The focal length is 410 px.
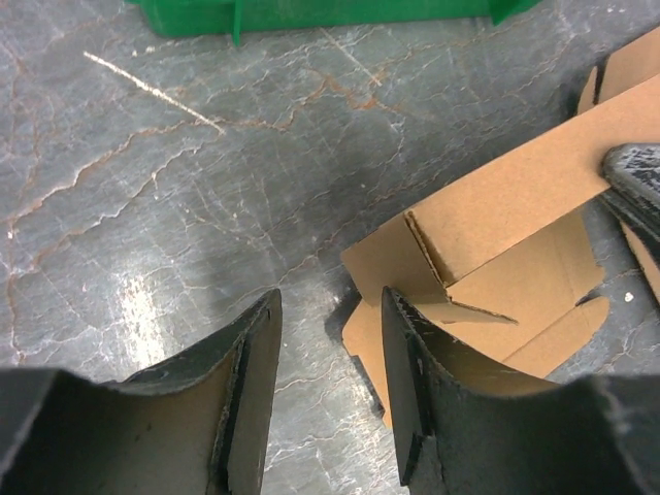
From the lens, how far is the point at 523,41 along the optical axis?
24.9 centimetres

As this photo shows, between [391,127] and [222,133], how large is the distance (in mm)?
90

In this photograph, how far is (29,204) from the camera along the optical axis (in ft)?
0.573

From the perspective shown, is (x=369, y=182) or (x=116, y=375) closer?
(x=116, y=375)

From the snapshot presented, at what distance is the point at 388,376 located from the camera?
134 mm

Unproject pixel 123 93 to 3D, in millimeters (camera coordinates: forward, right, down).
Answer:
(186, -99, -72)

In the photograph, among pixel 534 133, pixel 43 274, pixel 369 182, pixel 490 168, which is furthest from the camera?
pixel 534 133

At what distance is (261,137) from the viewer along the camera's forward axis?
203 millimetres

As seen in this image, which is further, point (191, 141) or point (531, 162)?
point (191, 141)

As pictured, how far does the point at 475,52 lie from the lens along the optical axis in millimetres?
239

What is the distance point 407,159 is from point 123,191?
0.477 feet

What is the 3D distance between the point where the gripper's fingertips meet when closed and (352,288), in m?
0.066

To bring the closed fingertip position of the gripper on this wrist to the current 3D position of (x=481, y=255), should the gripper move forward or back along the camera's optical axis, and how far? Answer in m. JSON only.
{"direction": "back", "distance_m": 0.038}

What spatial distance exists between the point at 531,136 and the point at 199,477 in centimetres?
25.6

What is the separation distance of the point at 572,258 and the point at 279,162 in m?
0.187

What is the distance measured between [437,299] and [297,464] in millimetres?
132

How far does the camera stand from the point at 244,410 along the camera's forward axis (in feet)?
0.296

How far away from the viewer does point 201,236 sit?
19.4 cm

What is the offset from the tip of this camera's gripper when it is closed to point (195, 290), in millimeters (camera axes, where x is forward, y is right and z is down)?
(44, -65, 1)

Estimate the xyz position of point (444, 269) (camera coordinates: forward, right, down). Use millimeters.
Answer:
(111, 30, 6)

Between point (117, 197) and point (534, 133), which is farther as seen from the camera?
point (534, 133)

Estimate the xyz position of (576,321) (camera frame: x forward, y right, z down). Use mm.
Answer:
(251, 151, 46)

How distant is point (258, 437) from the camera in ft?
0.347

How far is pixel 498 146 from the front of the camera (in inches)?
9.52

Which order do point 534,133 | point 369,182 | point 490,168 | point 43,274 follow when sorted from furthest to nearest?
point 534,133 > point 369,182 > point 43,274 > point 490,168

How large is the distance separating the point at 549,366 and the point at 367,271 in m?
0.154

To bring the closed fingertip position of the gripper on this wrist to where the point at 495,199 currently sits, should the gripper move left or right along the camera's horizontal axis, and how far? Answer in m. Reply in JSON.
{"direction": "right", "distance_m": 0.049}
